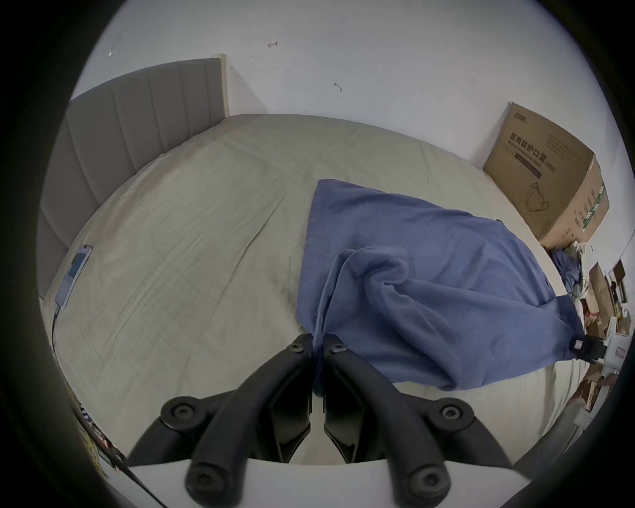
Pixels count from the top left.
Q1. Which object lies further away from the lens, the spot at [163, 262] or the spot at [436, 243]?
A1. The spot at [436, 243].

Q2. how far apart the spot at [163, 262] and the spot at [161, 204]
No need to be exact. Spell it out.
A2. One hundred fifty-nine millimetres.

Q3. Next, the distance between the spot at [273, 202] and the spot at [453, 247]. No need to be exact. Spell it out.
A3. Three hundred seven millimetres.

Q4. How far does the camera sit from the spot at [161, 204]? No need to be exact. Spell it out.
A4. Two hundred seventy-three millimetres.

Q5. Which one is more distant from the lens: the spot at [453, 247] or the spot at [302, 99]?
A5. The spot at [302, 99].

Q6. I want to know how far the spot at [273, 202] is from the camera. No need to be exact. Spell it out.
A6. Two hundred ninety millimetres.

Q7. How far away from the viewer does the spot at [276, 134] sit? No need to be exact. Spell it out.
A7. Five hundred seventeen millimetres.

